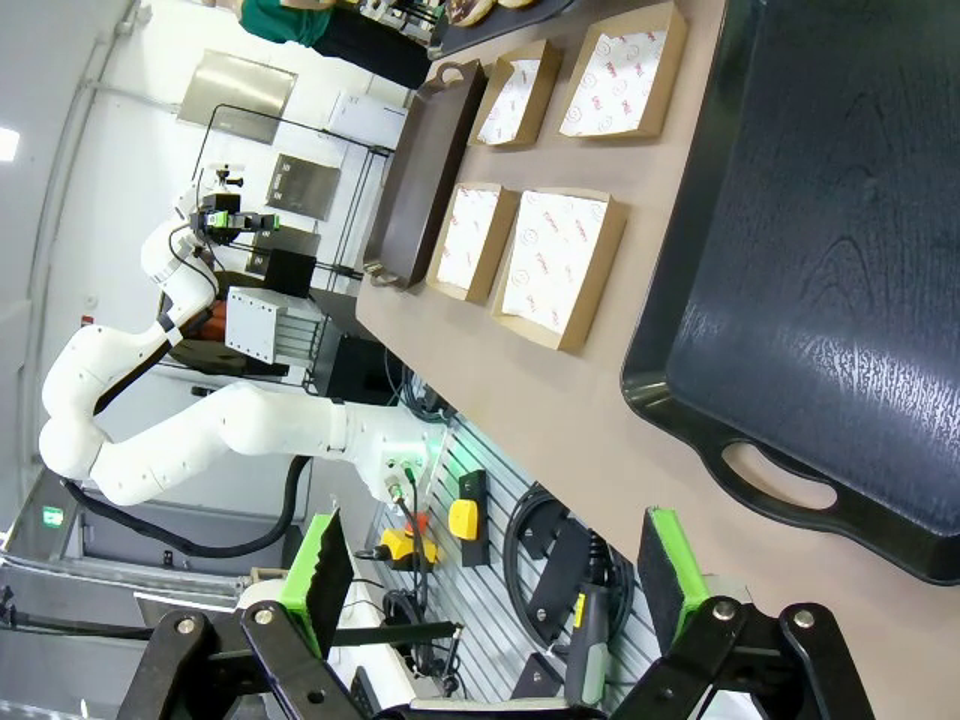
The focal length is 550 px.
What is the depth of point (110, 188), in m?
3.043
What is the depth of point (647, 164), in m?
0.446
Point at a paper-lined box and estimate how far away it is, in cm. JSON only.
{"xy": [567, 231], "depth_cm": 51.0}
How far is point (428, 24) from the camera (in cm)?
261.2
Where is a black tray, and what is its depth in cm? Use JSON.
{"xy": [422, 176], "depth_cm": 90.4}
